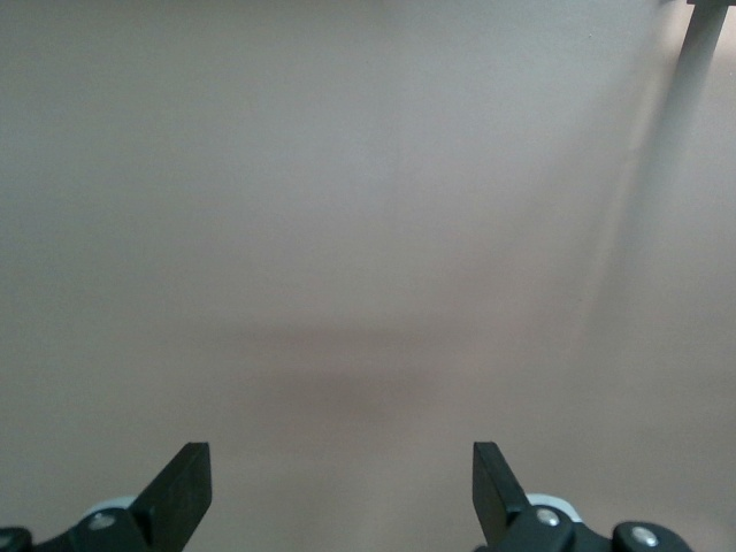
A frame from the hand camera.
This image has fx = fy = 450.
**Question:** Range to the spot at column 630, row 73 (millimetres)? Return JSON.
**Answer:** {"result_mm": 585}

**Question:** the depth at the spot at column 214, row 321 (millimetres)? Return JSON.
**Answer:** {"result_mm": 619}

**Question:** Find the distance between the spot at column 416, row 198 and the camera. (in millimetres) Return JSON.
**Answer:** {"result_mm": 602}

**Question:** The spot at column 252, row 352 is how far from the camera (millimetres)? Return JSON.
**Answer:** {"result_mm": 627}

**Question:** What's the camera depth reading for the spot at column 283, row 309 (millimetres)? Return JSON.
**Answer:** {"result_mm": 620}

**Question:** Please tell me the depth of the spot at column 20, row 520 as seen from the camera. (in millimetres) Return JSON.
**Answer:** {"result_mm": 639}

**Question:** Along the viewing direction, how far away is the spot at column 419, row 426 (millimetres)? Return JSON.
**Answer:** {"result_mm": 648}

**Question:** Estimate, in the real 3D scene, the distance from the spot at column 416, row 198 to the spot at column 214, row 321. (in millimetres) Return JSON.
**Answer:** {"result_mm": 327}

